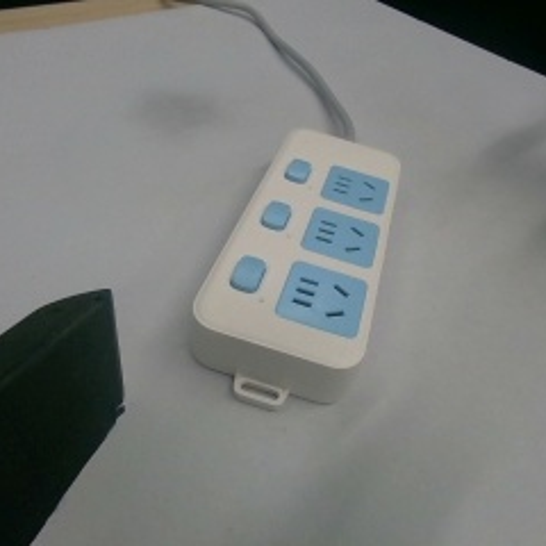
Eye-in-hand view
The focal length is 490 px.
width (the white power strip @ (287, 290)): 69 millimeters.
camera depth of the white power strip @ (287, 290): 205 millimeters.
